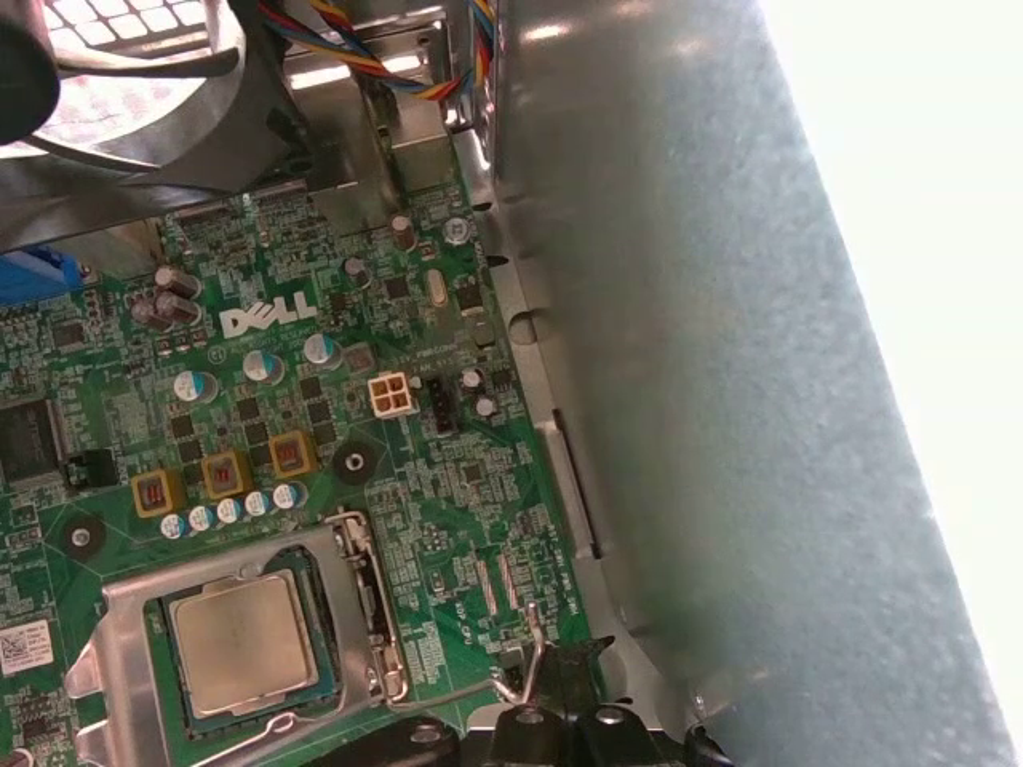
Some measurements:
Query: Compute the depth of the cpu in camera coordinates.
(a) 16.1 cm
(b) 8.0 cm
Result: a
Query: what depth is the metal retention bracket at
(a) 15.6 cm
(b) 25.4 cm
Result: a
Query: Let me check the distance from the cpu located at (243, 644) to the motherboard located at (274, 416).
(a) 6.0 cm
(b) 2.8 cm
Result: a
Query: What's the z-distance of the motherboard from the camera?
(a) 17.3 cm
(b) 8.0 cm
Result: a
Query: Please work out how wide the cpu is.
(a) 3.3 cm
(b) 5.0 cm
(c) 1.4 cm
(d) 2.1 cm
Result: a
